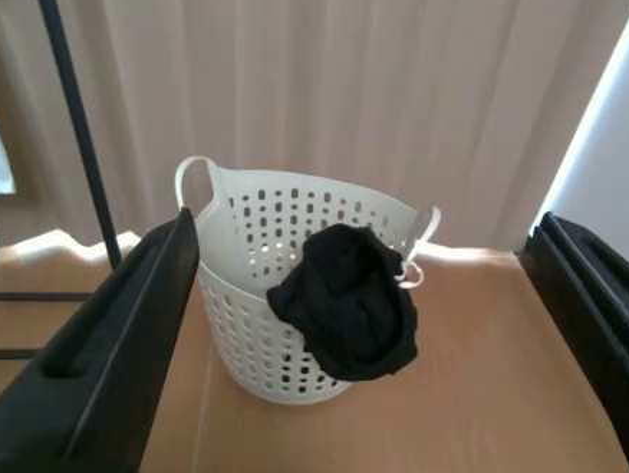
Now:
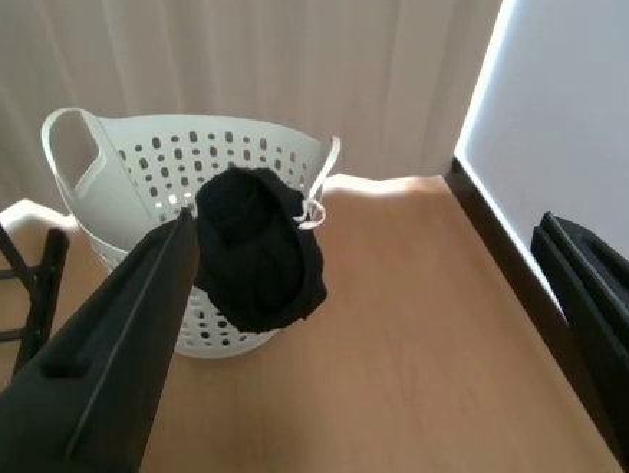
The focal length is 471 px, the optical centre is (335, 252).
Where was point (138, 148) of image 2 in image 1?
[245, 198]
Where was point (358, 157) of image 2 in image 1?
[437, 227]
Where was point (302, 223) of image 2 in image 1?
[401, 282]
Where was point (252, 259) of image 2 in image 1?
[350, 310]
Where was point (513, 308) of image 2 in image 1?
[586, 396]
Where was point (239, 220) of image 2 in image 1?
[339, 273]
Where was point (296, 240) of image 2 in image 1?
[396, 298]
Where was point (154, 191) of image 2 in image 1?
[250, 238]
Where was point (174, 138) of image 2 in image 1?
[277, 193]
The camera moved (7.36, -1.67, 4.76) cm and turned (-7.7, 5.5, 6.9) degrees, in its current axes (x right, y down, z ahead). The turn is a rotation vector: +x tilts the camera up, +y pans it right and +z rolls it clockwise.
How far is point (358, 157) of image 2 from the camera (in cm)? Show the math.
In image 1: (437, 227)
Lens distortion: small
Without the rotation = (437, 227) rotated by (7.7, -5.5, -6.9) degrees = (384, 154)
Disparity in x = 384 - 358 = 26 px
Pixels from centre = 384 - 335 = 49 px
Depth = (focal length * move right - pixels from centre * move ahead) / disparity = (471 * 7.36 - 49 * 4.76) / 26 = (3466.56 - 233.24) / 26 = 3233.32 / 26 = 124.4 cm
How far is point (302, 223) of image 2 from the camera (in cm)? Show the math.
In image 1: (401, 282)
Lens distortion: small
Without the rotation = (401, 282) rotated by (7.7, -5.5, -6.9) degrees = (355, 213)
Disparity in x = 355 - 302 = 53 px
Pixels from centre = 355 - 335 = 20 px
Depth = (focal length * move right - pixels from centre * move ahead) / disparity = (471 * 7.36 - 20 * 4.76) / 53 = (3466.56 - 95.2) / 53 = 3371.36 / 53 = 63.6 cm
